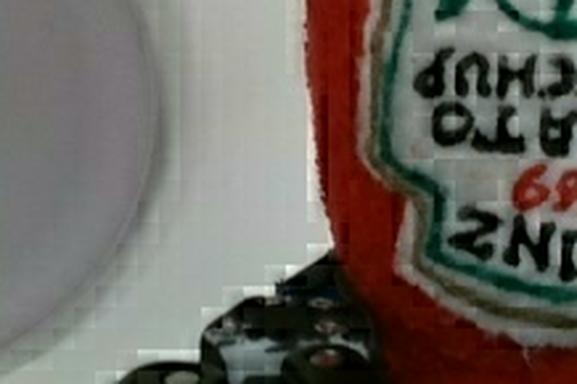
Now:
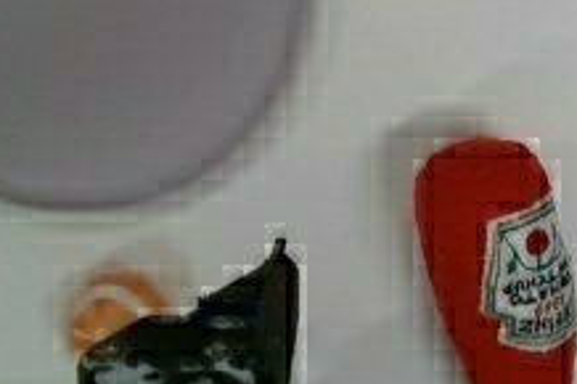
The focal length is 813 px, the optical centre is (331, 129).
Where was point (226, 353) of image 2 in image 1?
on the gripper
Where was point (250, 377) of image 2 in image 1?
on the gripper
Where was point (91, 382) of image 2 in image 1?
on the gripper
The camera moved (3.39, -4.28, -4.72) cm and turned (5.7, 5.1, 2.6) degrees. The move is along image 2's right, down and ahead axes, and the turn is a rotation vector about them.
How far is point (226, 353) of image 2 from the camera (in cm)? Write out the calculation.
In image 1: it moves with the camera, so can't triangulate
Depth by eye ≈ 11.3 cm
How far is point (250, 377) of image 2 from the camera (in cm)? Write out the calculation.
In image 1: it moves with the camera, so can't triangulate
Depth by eye ≈ 11.0 cm
